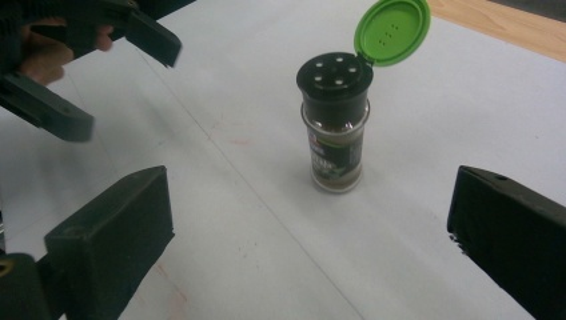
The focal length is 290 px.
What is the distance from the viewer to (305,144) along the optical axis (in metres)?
0.26

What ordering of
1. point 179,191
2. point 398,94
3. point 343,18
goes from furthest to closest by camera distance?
1. point 343,18
2. point 398,94
3. point 179,191

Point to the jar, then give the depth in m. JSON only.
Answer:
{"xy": [334, 134], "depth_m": 0.171}

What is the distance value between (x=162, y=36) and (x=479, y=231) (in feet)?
0.75

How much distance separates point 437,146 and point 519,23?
9.23 inches

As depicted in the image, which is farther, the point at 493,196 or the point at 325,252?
the point at 325,252

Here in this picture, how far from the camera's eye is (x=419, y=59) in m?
0.30

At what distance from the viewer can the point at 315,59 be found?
0.543 feet

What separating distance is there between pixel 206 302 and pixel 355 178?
0.14m

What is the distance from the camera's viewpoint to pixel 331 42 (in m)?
0.34

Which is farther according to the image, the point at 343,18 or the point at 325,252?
the point at 343,18

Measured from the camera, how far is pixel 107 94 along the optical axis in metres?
0.36

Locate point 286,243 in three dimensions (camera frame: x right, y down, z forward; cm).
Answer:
(0.3, 6.2, 21.5)

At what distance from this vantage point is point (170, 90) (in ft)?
1.12

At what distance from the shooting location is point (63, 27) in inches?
7.62

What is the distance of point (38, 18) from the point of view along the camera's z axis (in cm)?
17.8

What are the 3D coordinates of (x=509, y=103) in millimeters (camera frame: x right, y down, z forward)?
(201, -50, 255)

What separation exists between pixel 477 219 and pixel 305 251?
0.14 meters
